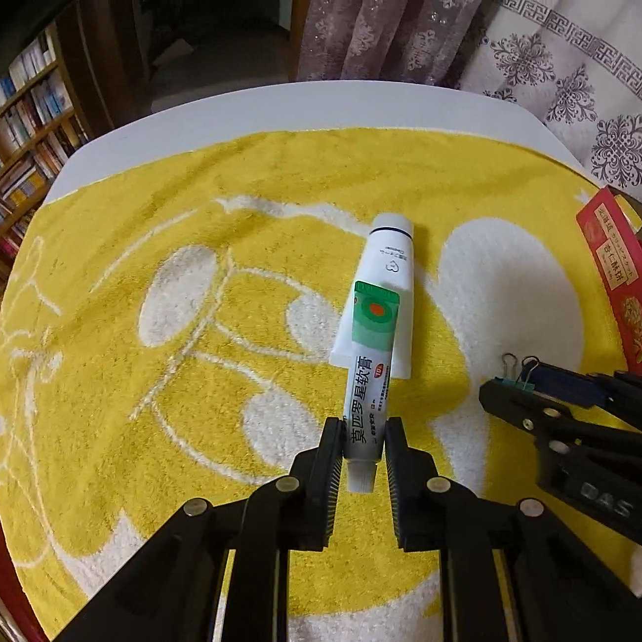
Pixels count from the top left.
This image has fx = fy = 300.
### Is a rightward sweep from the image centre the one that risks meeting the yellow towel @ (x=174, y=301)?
no

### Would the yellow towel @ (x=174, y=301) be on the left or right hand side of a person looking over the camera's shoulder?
left

